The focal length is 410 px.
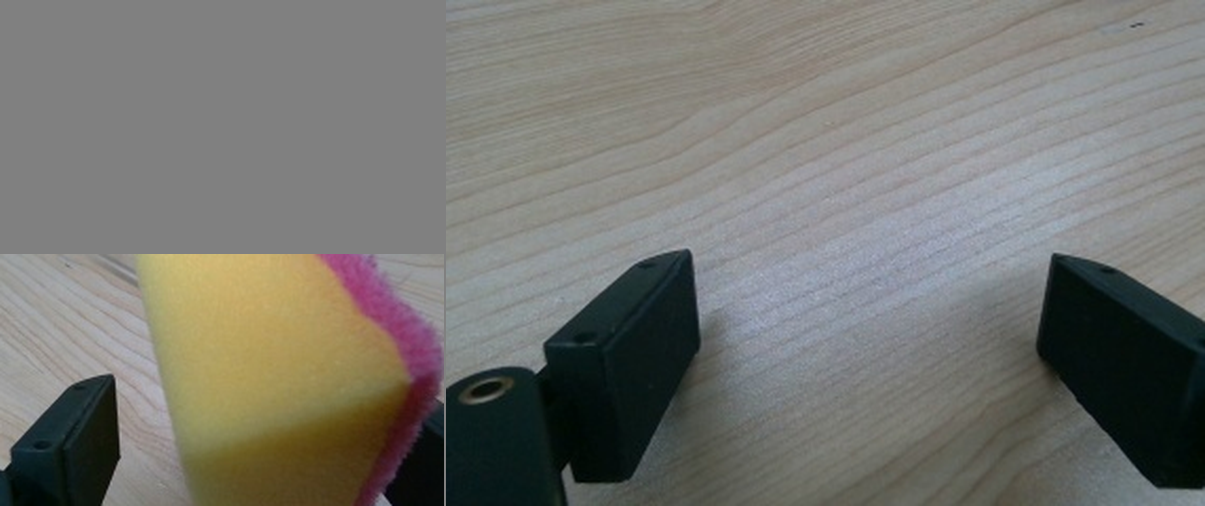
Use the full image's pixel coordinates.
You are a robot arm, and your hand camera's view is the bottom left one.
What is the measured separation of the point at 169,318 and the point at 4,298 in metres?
0.227

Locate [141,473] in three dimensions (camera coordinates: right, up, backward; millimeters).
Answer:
(-32, -37, -158)

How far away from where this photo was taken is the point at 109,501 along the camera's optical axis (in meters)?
0.151

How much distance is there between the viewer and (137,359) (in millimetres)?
198

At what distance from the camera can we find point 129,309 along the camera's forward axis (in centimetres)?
22.3

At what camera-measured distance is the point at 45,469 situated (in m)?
0.068

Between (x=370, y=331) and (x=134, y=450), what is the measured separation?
0.441 ft

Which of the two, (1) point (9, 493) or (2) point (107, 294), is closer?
(1) point (9, 493)

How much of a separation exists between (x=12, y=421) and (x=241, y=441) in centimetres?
16.7

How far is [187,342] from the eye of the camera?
5.0 centimetres

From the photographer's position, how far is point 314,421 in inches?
1.69

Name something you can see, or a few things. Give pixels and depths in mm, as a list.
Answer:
- sponge [280, 374]: 45 mm

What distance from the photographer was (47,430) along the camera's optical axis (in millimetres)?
74

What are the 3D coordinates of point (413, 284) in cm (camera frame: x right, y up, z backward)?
(10.1, 5.0, -21.9)

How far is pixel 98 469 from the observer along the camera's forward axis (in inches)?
3.38

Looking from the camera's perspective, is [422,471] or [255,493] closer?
[255,493]

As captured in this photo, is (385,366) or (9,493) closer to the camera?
(385,366)

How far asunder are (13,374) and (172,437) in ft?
0.300
